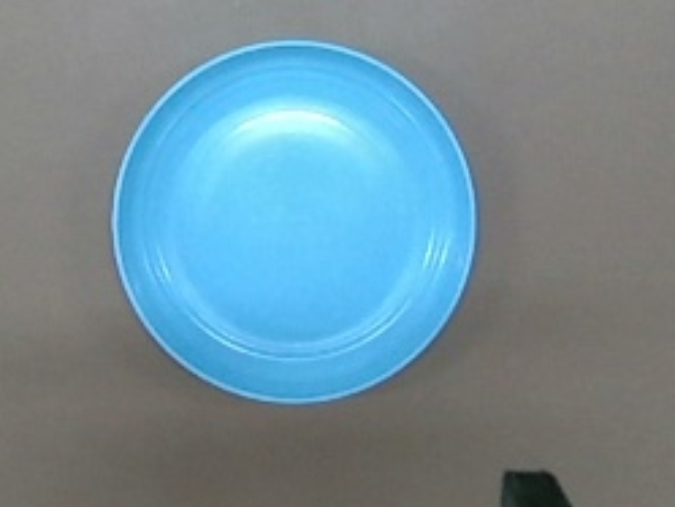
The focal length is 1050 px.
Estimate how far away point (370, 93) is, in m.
0.582
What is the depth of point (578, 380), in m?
0.592
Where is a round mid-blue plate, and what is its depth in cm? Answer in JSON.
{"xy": [296, 193], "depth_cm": 58.9}
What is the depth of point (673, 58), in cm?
59.1
